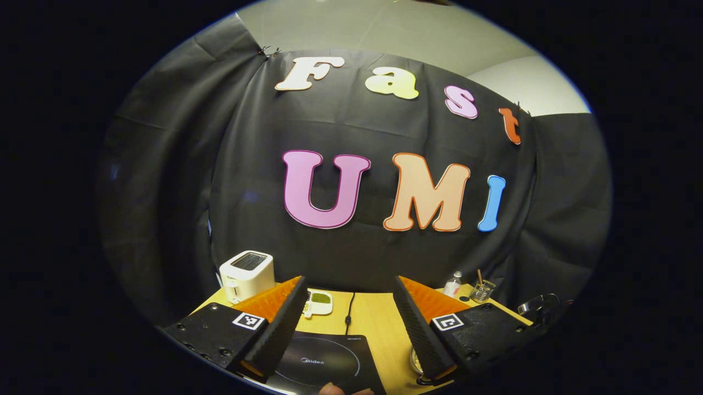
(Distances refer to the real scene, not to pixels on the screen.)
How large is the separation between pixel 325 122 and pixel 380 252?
0.57 metres

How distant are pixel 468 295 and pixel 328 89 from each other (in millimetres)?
1179

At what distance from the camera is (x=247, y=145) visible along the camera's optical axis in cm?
56.3

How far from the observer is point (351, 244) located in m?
0.60

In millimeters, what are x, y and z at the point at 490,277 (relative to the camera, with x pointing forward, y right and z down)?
(588, 699, 446)

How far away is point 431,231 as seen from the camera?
23.89 inches

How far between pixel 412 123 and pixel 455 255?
0.64 meters

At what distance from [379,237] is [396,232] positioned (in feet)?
0.21

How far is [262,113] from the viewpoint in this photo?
55.6cm

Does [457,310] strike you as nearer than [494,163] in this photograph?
Yes

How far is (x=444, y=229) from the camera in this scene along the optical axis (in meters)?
0.60

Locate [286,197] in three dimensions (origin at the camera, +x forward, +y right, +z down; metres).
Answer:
(0.583, -0.229, -0.010)

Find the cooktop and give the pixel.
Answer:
(323, 362)

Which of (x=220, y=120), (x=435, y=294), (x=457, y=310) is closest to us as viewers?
(x=457, y=310)

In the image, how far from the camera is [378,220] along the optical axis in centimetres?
59.6

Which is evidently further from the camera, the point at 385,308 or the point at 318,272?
the point at 318,272

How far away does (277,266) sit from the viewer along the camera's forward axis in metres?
0.60

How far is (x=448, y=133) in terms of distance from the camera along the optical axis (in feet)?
1.88
